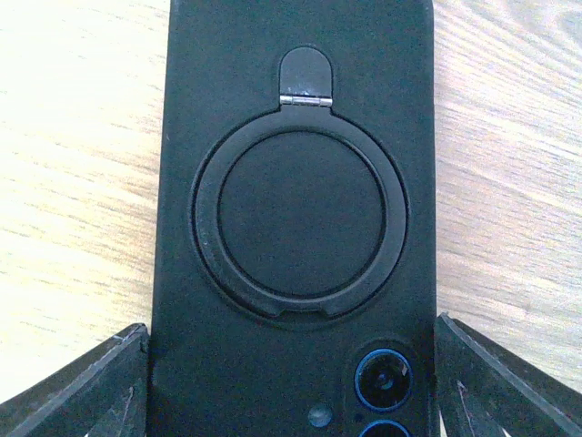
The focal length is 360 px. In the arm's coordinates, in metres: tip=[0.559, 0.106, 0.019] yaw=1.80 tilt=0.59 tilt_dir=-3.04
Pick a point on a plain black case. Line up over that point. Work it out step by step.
Plain black case: pixel (235, 372)
Spot straight below the gripper: (294, 342)
Offset right in the picture ≈ -0.014 m
Offset up in the picture ≈ -0.005 m
Picture right, in the arm's axes = (cos(yaw), sin(yaw)) = (cos(1.80), sin(1.80)) = (-0.227, 0.974)
Picture up, in the arm's axes = (-sin(yaw), cos(yaw)) = (-0.974, -0.227)
Move = offset right × picture right + offset up × picture up = -0.014 × (-0.227, 0.974) + (-0.005) × (-0.974, -0.227) = (0.008, -0.013) m
Goal = tip + move = (0.559, 0.106) + (0.008, -0.013) = (0.567, 0.093) m
Distance to move = √(0.008² + (-0.013)²) = 0.015 m
Lined up to begin with (within 0.02 m)? 0.015 < 0.02, so yes
